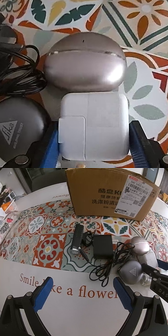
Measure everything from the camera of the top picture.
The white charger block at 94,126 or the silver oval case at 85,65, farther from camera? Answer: the silver oval case
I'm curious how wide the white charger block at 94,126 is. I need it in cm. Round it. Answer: 4cm
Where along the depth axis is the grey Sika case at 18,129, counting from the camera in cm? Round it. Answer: 11cm
